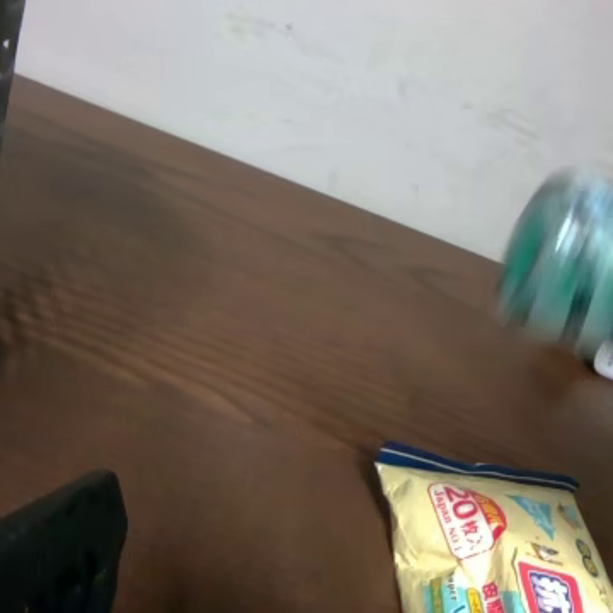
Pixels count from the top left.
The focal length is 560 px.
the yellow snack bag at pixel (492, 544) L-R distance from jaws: Right 5 cm.
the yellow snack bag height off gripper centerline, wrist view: Down 14 cm.
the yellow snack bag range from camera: 26 cm.
